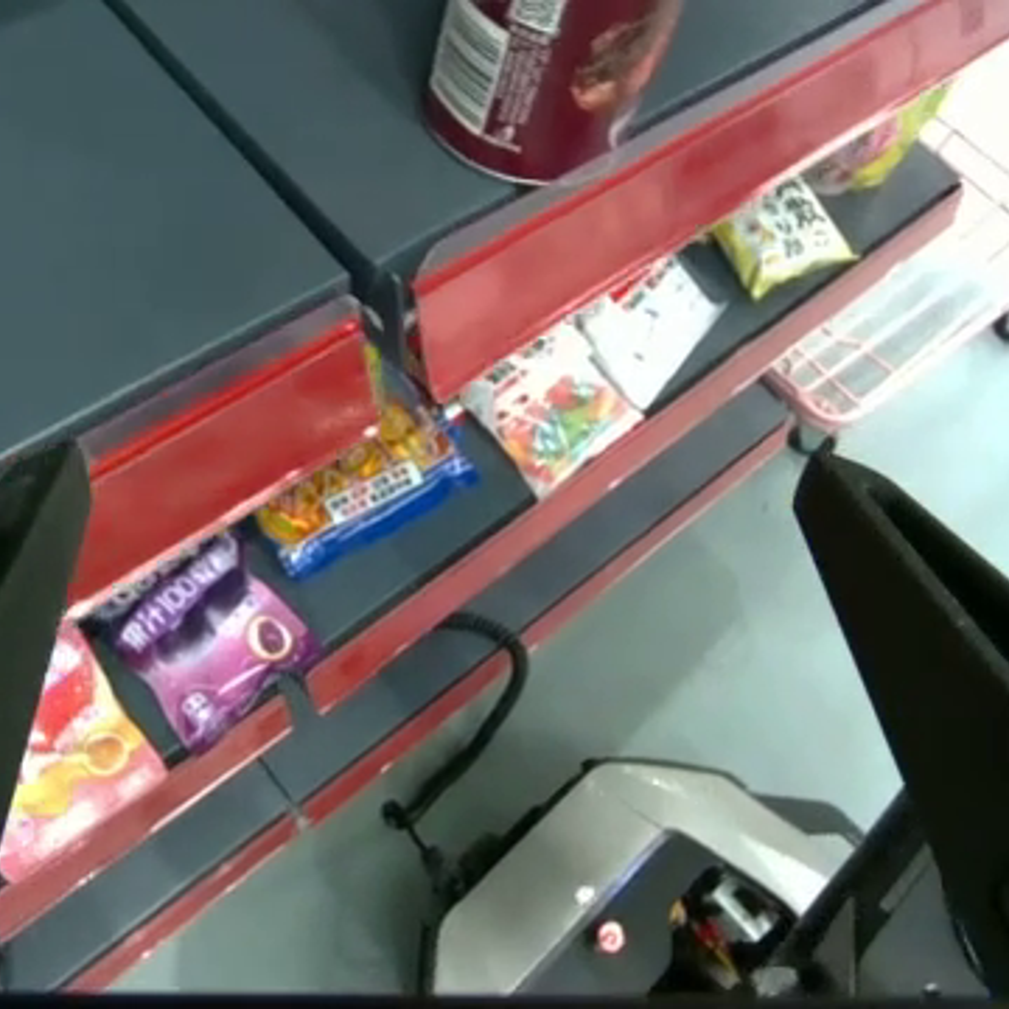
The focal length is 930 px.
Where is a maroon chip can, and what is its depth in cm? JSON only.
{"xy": [545, 65], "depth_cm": 24.7}
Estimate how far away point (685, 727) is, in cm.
122.7
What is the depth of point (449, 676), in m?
1.081
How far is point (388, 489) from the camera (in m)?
0.669
